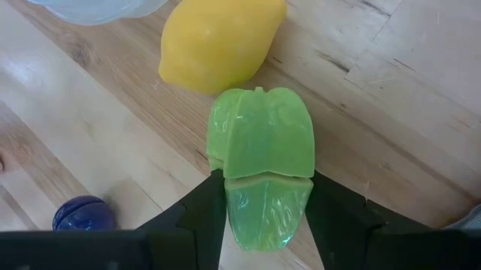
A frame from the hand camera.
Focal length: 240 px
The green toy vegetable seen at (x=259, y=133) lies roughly 0.029 m from the fingertips.
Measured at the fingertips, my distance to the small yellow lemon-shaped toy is 0.064 m.
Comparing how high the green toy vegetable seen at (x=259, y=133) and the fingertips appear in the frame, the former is higher.
